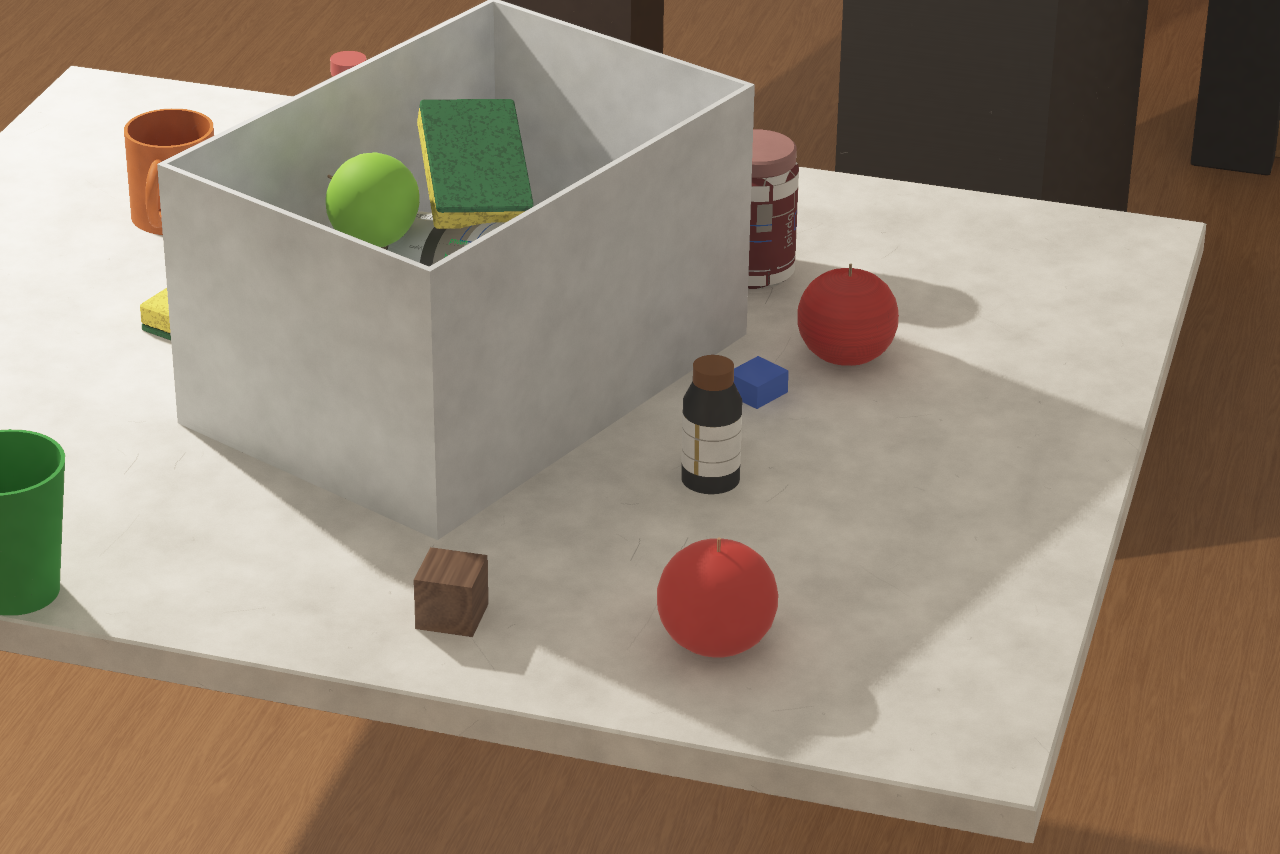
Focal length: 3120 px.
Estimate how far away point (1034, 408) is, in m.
2.41
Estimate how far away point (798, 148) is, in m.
4.49
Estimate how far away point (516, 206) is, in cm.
233.2
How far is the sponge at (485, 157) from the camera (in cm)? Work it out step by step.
Real size ≈ 7.8 cm
Edge pixels: (424, 167), (523, 151)
Size in pixels = sqrt((523 - 424)^2 + (167 - 151)^2) = 100 px
Depth = focal length * real size / size in pixels = 3120 * 7.8 / 100 = 243.4 cm
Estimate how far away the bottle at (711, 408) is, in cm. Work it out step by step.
Real size ≈ 10.4 cm
Edge pixels: (710, 493), (713, 355)
Size in pixels = sqrt((713 - 710)^2 + (493 - 355)^2) = 138 px
Depth = focal length * real size / size in pixels = 3120 * 10.4 / 138 = 235.1 cm
